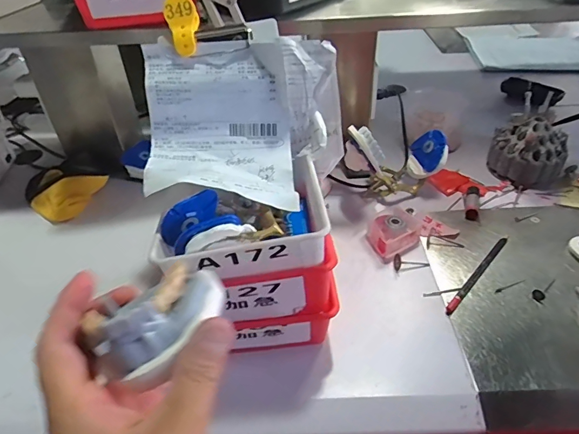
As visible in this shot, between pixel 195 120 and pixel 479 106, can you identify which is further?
pixel 479 106

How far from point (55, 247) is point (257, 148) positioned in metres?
0.332

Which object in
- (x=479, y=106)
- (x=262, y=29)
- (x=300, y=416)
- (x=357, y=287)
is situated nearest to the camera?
(x=300, y=416)

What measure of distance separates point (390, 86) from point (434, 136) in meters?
0.340

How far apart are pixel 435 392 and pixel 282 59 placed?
0.363 m

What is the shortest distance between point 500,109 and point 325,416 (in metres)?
0.689

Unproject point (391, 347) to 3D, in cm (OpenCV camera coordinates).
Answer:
(10.8, 13.8, 44.7)

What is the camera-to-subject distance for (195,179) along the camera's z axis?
1.254 ft

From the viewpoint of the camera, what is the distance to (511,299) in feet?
1.579

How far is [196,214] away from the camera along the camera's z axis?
0.384 metres

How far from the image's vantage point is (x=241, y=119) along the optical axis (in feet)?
1.501

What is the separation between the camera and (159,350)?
211mm

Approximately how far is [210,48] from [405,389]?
1.302 ft

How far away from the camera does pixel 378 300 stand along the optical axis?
491 millimetres

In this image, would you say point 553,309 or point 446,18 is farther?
point 446,18

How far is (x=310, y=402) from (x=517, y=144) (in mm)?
470

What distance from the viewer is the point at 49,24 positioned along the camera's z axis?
626mm

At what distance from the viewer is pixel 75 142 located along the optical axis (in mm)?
681

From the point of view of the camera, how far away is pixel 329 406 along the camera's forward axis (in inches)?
15.84

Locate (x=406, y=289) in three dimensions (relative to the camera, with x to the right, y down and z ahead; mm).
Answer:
(139, 85, 500)

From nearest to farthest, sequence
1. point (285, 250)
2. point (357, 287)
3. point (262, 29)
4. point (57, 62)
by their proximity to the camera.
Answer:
point (285, 250) → point (262, 29) → point (357, 287) → point (57, 62)

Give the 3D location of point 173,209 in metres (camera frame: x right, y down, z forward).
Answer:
(-0.101, -0.006, 0.365)

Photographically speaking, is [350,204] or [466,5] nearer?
[466,5]
